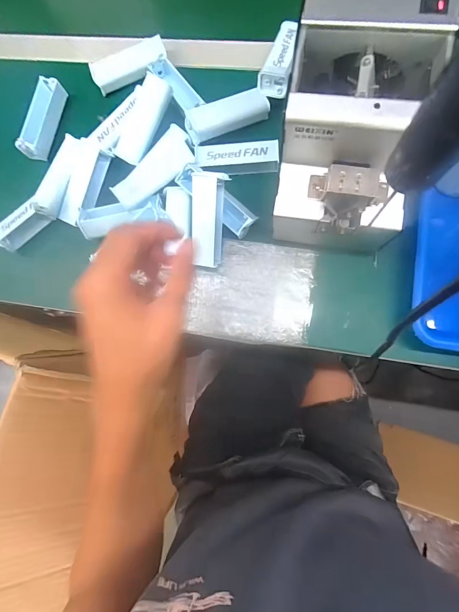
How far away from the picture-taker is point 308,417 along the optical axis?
0.527 metres

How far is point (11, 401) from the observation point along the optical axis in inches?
11.86

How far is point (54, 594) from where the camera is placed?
1.171 feet

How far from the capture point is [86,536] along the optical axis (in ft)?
0.990

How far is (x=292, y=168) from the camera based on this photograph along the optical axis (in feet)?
1.058

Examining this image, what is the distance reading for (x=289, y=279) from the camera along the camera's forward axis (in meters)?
0.392

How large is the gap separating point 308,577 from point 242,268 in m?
0.292

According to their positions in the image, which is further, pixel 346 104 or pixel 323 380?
pixel 323 380

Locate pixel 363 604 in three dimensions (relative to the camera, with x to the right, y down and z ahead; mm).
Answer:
(87, 194, 212)

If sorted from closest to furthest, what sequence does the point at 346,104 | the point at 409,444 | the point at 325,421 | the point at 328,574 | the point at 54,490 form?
the point at 328,574 < the point at 346,104 < the point at 54,490 < the point at 325,421 < the point at 409,444

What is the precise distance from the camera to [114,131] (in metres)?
0.415

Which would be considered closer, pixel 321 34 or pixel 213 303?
pixel 321 34

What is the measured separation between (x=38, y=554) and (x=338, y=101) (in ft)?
1.687

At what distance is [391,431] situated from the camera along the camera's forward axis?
2.864 ft

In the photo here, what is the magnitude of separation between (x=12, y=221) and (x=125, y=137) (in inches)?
6.86

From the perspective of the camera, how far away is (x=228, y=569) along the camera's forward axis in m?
0.247

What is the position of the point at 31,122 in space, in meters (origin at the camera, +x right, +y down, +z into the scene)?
(-0.253, -0.236, 0.420)

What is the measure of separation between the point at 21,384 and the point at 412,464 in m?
0.917

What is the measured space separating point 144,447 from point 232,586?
4.52 inches

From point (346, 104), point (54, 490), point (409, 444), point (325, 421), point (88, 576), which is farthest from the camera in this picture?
point (409, 444)

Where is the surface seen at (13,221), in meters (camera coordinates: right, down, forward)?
(-0.266, -0.104, 0.405)

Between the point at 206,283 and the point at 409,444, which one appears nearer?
the point at 206,283

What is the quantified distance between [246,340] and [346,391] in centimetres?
24.6
